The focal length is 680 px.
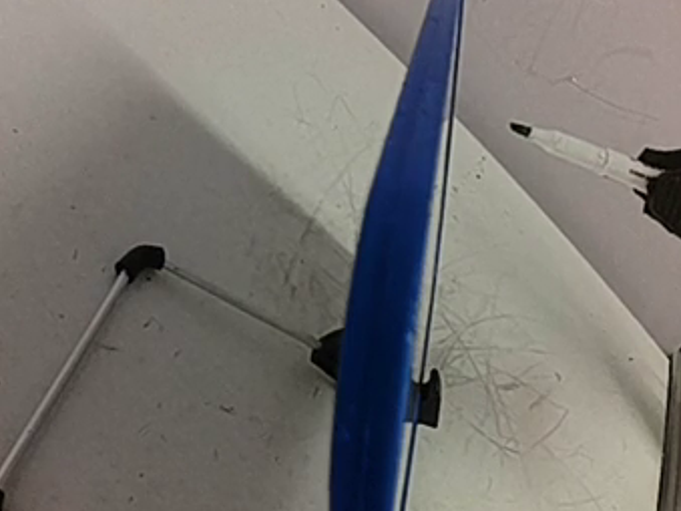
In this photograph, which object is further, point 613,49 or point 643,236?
point 643,236

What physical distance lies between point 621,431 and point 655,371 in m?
0.155

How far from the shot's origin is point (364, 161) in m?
0.506

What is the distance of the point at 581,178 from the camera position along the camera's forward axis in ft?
2.218

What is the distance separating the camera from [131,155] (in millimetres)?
351

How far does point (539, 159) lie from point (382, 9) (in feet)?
0.771

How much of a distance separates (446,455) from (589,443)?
6.33 inches

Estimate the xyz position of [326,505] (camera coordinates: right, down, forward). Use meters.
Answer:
(-0.007, 0.109, 0.285)

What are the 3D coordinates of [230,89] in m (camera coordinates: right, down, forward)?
(-0.075, -0.113, 0.454)

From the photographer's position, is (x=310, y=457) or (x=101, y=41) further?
(x=101, y=41)

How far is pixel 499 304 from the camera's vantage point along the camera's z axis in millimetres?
498

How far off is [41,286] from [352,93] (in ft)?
1.205

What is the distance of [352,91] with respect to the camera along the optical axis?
573 millimetres

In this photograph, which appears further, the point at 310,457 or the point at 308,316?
the point at 308,316

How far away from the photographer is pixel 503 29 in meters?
0.664

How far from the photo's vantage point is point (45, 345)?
0.822ft

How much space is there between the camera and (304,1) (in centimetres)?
64.6
